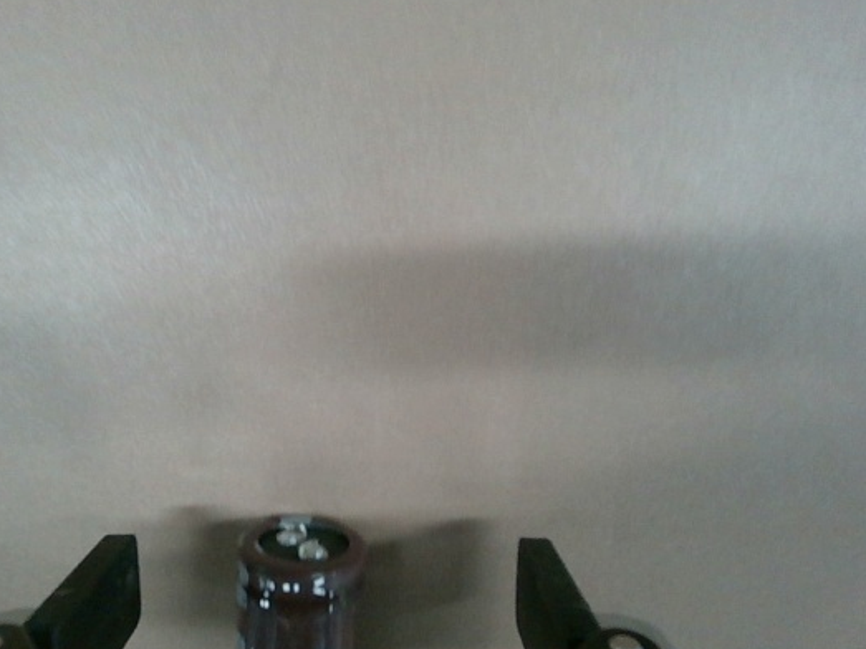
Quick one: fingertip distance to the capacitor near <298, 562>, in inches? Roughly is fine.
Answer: 1 inch, roughly.
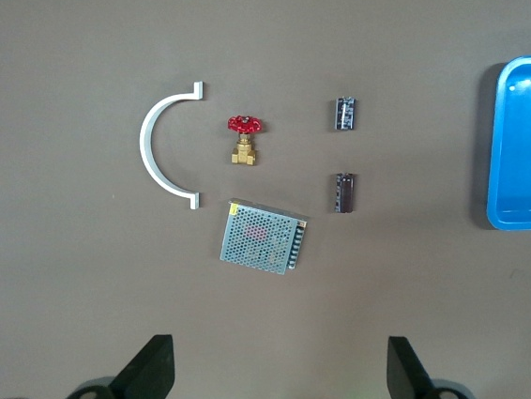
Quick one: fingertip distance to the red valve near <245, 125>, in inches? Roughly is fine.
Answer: 17 inches, roughly.
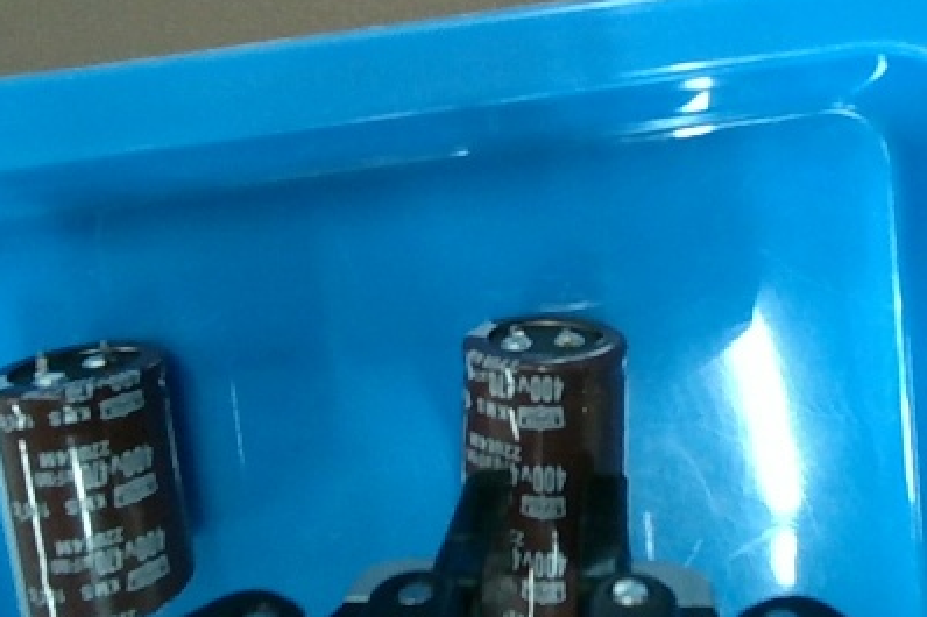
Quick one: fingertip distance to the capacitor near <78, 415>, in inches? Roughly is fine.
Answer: 3 inches, roughly.
